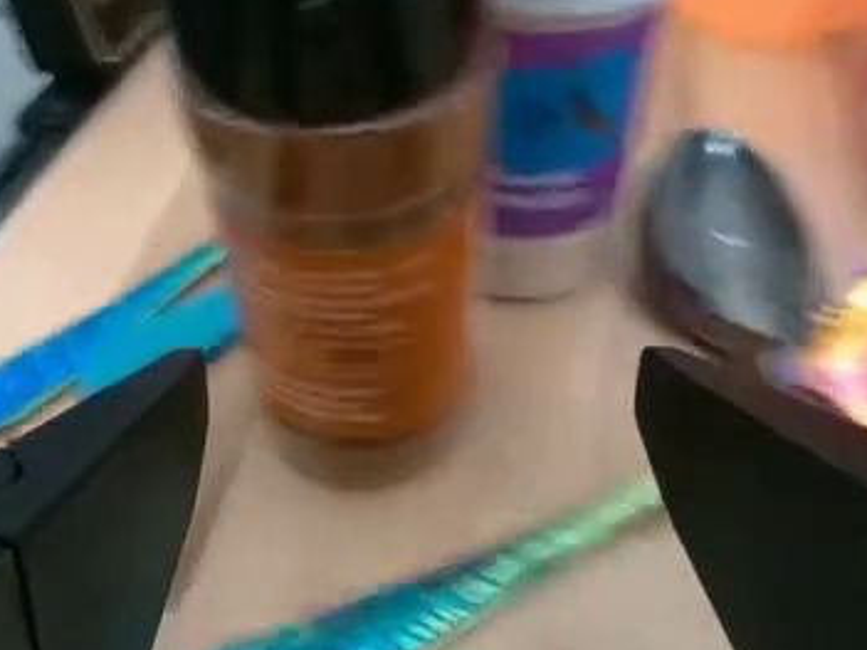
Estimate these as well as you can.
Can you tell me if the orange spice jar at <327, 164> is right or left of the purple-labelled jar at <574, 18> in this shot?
Left.
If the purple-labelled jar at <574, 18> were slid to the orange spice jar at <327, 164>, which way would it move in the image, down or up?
Down.
